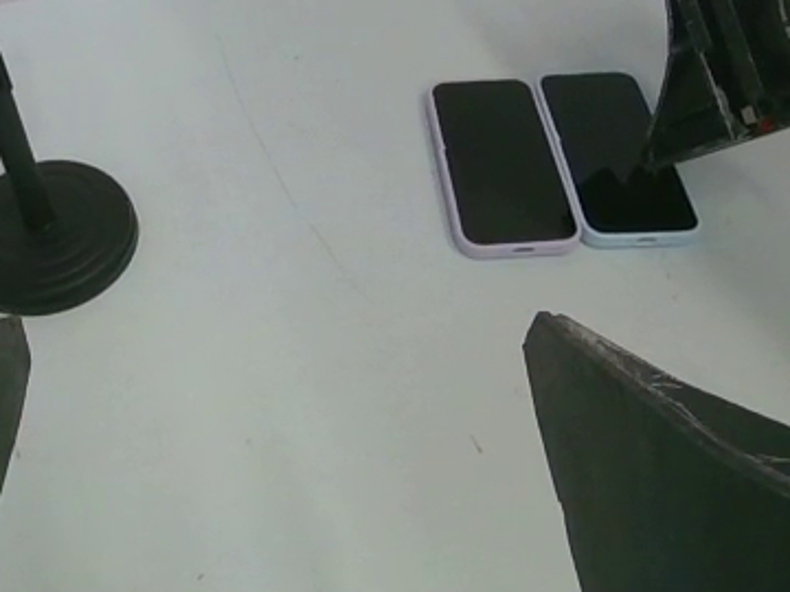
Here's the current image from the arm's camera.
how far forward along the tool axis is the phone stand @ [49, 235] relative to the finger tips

About 232 mm.

